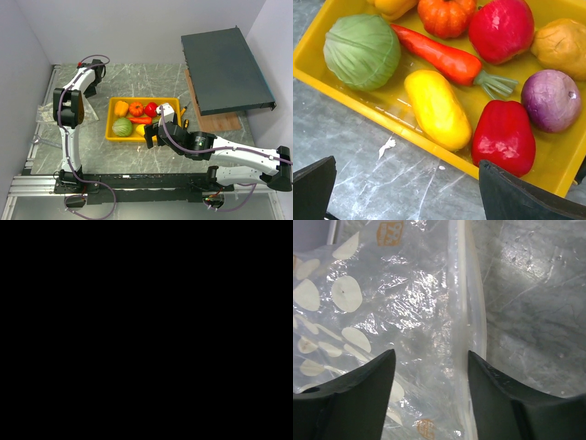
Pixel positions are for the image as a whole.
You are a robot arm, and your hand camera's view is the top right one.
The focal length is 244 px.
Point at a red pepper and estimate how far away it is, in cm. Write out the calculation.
Position in the image: (503, 137)
Opposite edges: (476, 128), (535, 144)
Size in pixels = √((535 - 476)² + (144 - 128)²) = 61 px
True size ≈ 6.5 cm
Depth = focal length × true size / size in pixels = 244 × 6.5 / 61 = 26.0 cm
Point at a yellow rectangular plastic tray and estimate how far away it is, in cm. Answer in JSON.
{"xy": [309, 59], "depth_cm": 33.6}
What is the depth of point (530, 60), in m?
0.34
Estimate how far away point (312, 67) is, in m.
0.34
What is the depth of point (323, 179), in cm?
13.1
